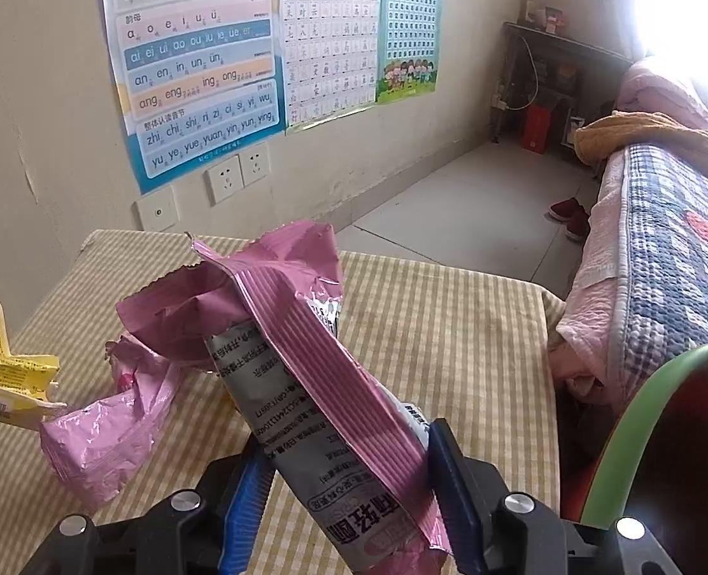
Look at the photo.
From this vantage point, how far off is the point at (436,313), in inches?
Estimated at 13.7 inches.
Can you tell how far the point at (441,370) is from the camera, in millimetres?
Approximately 297 millimetres.
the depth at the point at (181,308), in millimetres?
The camera is 97 millimetres from the point at (181,308).
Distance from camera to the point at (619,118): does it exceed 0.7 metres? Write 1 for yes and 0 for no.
1
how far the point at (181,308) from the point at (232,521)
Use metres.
My estimate is 0.056 metres.
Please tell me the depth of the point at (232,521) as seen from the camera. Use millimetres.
Close to 68 millimetres.
